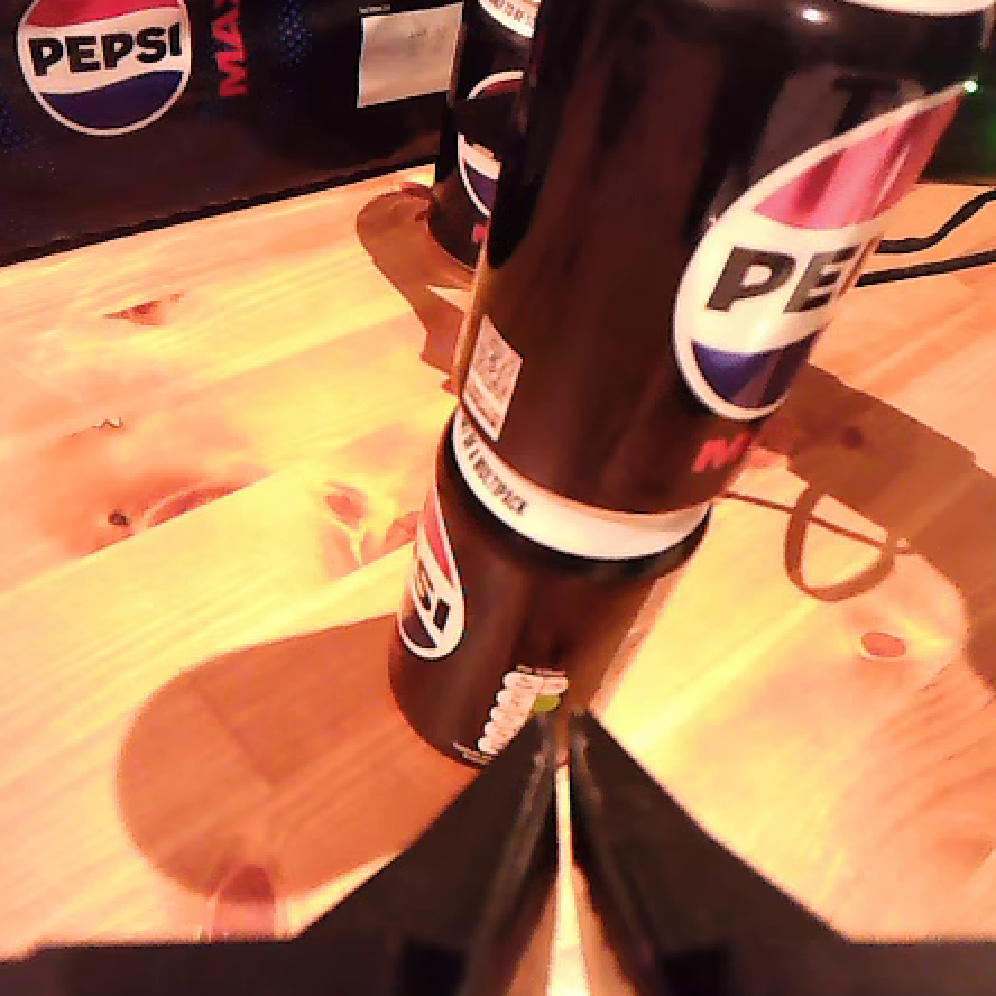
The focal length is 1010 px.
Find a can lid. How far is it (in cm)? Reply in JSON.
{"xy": [564, 526], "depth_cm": 20.5}
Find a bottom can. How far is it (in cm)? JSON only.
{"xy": [514, 622], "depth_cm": 22.7}
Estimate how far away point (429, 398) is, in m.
0.38
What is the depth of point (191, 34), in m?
0.36
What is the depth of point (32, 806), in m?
0.25
